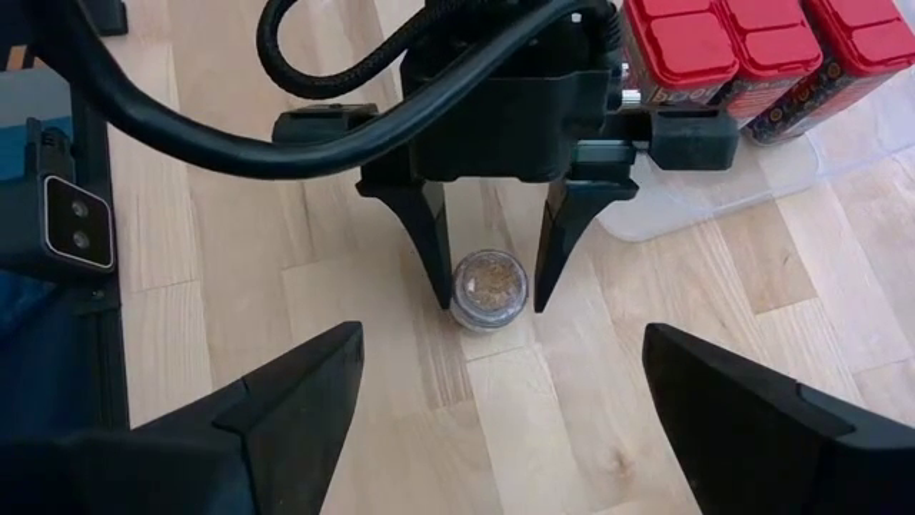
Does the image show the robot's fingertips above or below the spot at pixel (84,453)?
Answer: above
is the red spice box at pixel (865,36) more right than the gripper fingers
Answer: yep
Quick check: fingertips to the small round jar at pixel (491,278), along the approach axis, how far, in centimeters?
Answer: 12.6
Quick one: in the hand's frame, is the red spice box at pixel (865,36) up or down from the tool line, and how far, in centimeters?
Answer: 8.0 up
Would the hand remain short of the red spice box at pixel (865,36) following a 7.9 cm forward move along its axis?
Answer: yep
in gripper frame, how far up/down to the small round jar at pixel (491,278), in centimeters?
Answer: 3.9 down
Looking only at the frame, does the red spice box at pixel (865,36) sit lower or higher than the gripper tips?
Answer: higher
